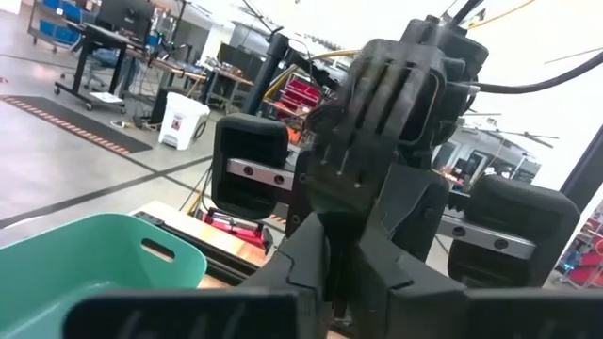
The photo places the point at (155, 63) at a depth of 4396 mm.
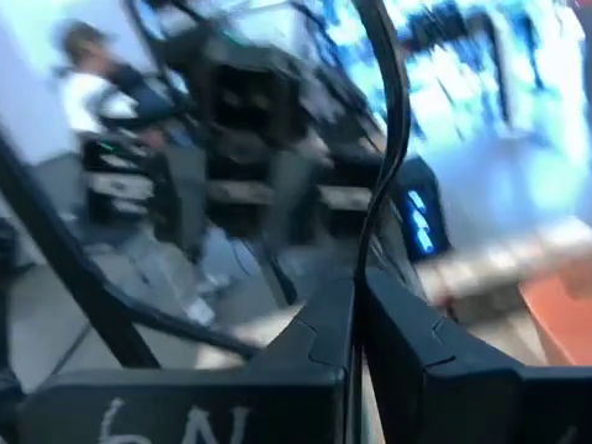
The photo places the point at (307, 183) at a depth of 225 mm.
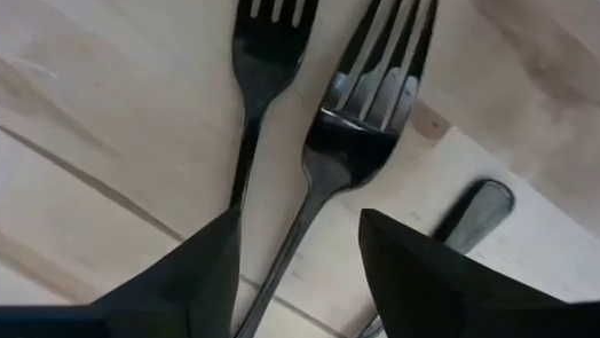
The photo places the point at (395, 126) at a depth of 123 mm.
